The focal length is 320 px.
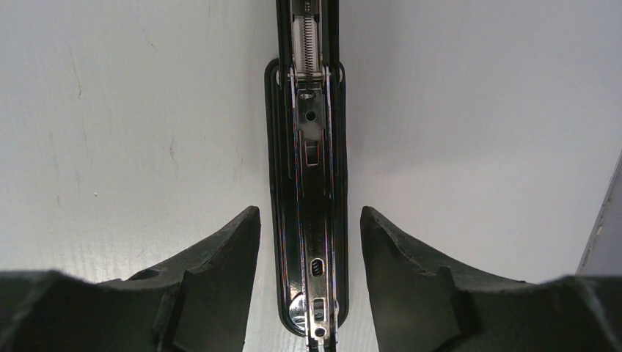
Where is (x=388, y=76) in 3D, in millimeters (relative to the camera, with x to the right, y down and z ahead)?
(37, -49, 156)

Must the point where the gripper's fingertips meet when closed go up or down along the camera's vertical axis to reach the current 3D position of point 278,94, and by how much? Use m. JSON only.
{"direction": "up", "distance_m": 0.051}

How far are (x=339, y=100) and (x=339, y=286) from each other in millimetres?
88

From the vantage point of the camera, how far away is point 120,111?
149 millimetres

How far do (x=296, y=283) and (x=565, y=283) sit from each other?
0.129 metres

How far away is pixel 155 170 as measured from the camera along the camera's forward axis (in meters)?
0.159

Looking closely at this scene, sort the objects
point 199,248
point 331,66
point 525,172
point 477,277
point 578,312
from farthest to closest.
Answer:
point 525,172, point 331,66, point 199,248, point 477,277, point 578,312

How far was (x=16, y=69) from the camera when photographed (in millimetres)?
140

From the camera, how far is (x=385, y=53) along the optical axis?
153 millimetres

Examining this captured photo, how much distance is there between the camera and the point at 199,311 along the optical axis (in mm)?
67

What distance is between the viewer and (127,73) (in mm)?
145

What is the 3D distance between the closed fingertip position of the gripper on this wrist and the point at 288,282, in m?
0.037

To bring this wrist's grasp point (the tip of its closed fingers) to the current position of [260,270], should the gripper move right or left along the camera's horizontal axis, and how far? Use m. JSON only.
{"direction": "left", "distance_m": 0.029}

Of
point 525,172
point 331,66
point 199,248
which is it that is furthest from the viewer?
point 525,172

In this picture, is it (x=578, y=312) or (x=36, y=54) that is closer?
(x=578, y=312)

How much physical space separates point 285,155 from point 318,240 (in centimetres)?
4.1

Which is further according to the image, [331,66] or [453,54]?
[453,54]

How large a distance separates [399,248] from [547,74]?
0.142 meters

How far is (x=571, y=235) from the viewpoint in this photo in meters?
0.195

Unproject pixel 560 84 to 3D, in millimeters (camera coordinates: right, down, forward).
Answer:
(131, -49, 165)

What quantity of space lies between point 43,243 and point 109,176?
5.4 cm

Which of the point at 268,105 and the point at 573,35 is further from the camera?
the point at 573,35

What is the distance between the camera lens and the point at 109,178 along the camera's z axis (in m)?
0.158

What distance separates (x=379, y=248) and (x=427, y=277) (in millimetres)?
38

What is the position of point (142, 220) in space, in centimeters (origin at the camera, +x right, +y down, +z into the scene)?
(-9.1, 2.3, 16.6)

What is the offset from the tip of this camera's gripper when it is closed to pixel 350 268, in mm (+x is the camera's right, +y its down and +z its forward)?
(23, 38, 38)

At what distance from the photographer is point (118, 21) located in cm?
13.8
